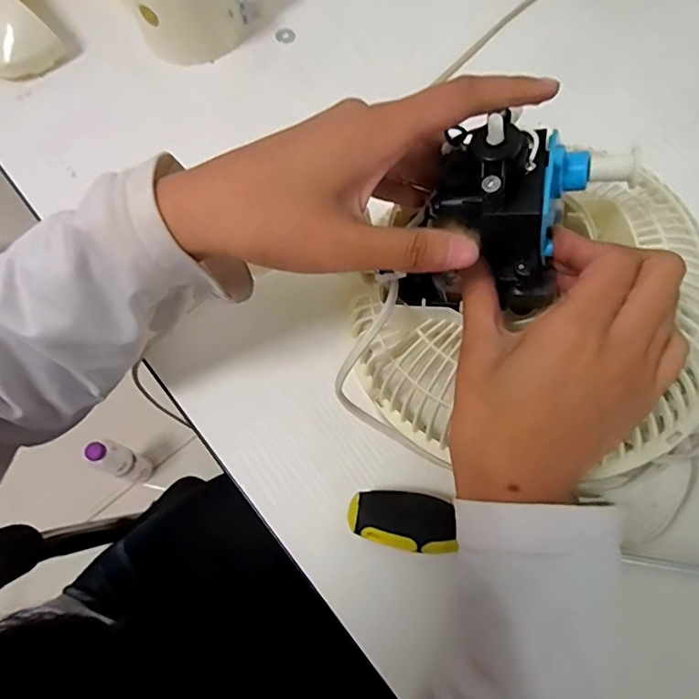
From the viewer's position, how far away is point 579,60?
0.421 metres

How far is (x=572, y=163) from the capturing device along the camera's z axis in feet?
0.740

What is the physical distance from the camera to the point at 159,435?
1048mm

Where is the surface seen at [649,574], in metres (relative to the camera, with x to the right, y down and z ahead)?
(0.160, 0.120, 0.275)

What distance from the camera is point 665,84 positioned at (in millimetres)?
413

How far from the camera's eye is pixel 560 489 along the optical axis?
0.214 meters

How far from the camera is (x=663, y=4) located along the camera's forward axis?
43.1cm

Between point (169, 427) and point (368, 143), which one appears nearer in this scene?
point (368, 143)

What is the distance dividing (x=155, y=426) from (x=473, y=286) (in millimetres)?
941

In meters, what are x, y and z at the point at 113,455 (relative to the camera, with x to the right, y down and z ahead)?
(-0.414, 0.186, 0.905)

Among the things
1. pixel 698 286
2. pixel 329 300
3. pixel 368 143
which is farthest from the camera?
pixel 329 300

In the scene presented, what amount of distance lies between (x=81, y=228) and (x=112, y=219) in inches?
0.54

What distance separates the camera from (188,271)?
213mm

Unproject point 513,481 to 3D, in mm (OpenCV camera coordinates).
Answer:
(67, 54, 210)

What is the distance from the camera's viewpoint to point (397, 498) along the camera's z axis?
28.1cm

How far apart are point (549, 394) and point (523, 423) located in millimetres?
15

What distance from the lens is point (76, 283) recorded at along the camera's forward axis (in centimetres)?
21.4

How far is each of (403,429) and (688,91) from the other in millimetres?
364

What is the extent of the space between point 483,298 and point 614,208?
0.098 m

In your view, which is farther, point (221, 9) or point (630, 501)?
point (221, 9)

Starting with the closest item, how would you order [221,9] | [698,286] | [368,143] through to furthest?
[368,143] < [698,286] < [221,9]

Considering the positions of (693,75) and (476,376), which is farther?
(693,75)

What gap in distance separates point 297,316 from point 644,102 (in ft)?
1.074
